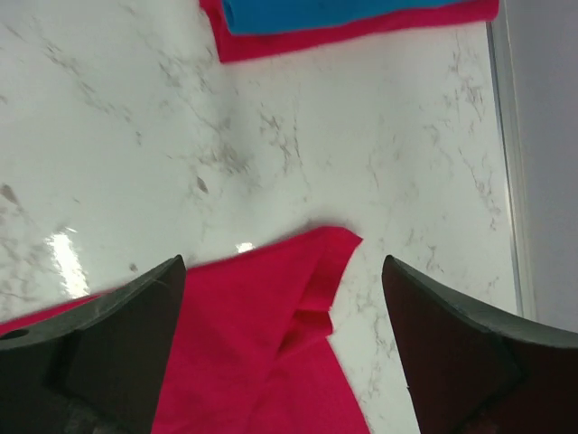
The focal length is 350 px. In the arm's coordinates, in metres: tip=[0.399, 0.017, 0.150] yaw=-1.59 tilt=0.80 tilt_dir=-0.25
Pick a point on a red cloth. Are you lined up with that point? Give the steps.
Red cloth: pixel (233, 49)
Where the gripper would land, going straight down: (243, 229)
Gap right in the picture ≈ -0.008 m
Gap up in the picture ≈ 0.129 m
Picture right, in the arm's axes = (cos(yaw), sin(yaw)) = (cos(-1.59), sin(-1.59)) = (-0.019, -1.000)
Picture up, in the arm's axes = (-sin(yaw), cos(yaw)) = (1.000, -0.019)
Move = gap right × picture right + gap up × picture up = -0.008 × (-0.019, -1.000) + 0.129 × (1.000, -0.019) = (0.129, 0.006) m
Goal = tip + move = (0.399, 0.017) + (0.129, 0.006) = (0.528, 0.023) m
Distance to move = √(0.129² + 0.006²) = 0.129 m
Lined up (within 0.02 m)? 0.129 ≥ 0.02, so no
